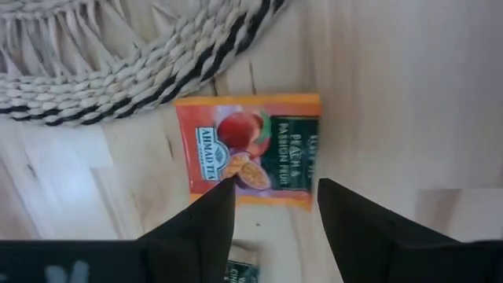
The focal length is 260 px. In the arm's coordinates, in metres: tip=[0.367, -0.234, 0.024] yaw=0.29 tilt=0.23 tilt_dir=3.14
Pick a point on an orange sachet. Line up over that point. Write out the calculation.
Orange sachet: at (251, 149)
Where the gripper would land: (281, 170)
Offset right in the picture ~ -0.015 m
Offset up in the picture ~ 0.010 m
Picture right, in the arm's axes = (cos(yaw), sin(yaw)) = (cos(0.29), sin(0.29)) = (0.958, 0.286)
Picture up, in the arm's axes = (-sin(yaw), cos(yaw)) = (-0.286, 0.958)
Move = offset right * picture right + offset up * picture up = -0.015 * (0.958, 0.286) + 0.010 * (-0.286, 0.958) = (-0.017, 0.005) m
Goal = tip + move = (0.367, -0.234) + (-0.017, 0.005) = (0.350, -0.229) m
Length of the move = sqrt((-0.017)**2 + 0.005**2) = 0.018 m
Lined up already (within 0.02 m)? 0.018 < 0.02, so yes
